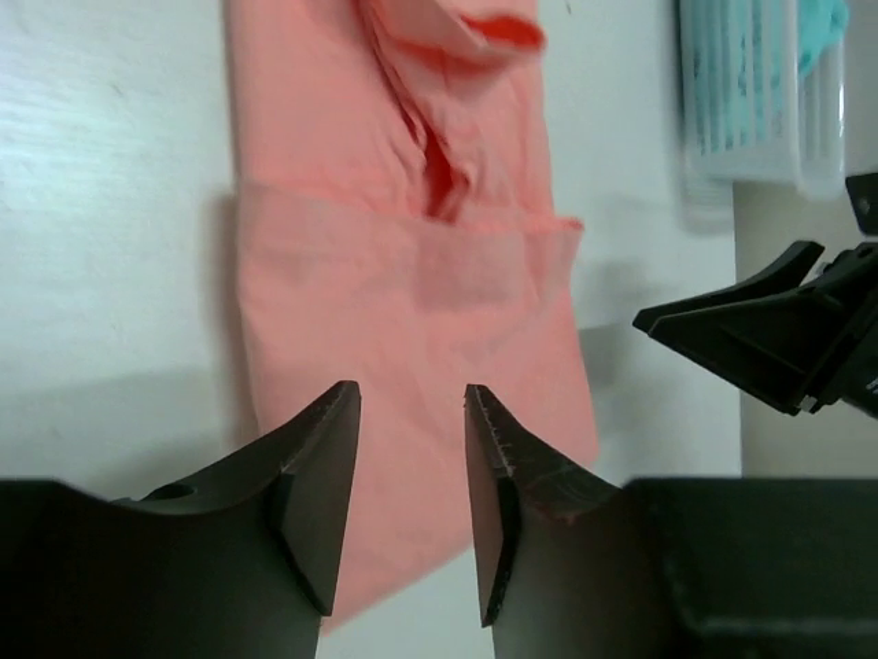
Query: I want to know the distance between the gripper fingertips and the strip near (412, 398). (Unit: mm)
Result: 124 mm
